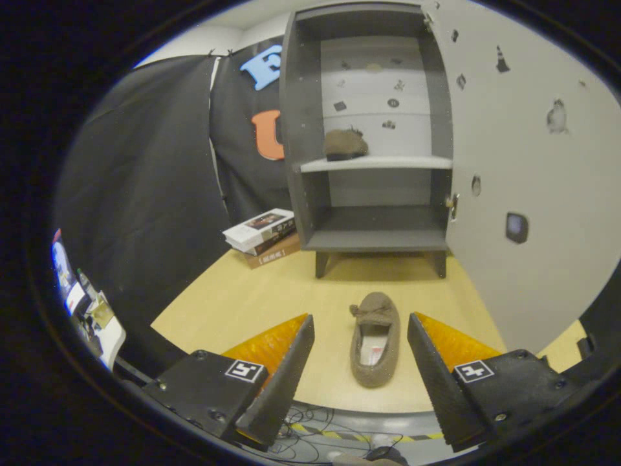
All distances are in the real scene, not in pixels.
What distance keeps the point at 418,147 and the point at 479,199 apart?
402mm

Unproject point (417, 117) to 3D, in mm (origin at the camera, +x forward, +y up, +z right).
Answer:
(506, 423, 304)

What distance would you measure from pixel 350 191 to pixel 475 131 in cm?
50.1

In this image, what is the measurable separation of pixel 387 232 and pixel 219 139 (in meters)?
0.98

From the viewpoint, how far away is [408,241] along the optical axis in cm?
43.1

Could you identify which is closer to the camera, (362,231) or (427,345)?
(427,345)

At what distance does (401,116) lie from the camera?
521 mm

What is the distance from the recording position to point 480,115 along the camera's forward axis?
18.8 cm

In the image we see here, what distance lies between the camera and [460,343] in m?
0.08

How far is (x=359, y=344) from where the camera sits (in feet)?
1.00

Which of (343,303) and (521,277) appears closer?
(521,277)

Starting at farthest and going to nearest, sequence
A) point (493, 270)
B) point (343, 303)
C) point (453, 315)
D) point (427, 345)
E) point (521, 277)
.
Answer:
1. point (343, 303)
2. point (453, 315)
3. point (493, 270)
4. point (521, 277)
5. point (427, 345)

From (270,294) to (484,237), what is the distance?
1.626 ft

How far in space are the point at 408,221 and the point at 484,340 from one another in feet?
1.32

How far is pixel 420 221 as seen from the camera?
51.8 centimetres

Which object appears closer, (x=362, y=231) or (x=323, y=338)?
(x=323, y=338)

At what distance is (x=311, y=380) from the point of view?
261mm

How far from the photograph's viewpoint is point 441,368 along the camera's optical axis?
0.06 metres

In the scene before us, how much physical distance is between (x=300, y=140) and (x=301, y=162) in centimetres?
6.3

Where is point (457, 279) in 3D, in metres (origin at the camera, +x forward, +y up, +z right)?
(0.439, -0.138, 0.371)

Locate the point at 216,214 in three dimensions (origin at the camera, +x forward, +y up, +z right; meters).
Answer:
(1.095, 0.118, -0.528)

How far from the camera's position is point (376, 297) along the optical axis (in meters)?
0.37

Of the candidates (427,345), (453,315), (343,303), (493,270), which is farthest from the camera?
(343,303)
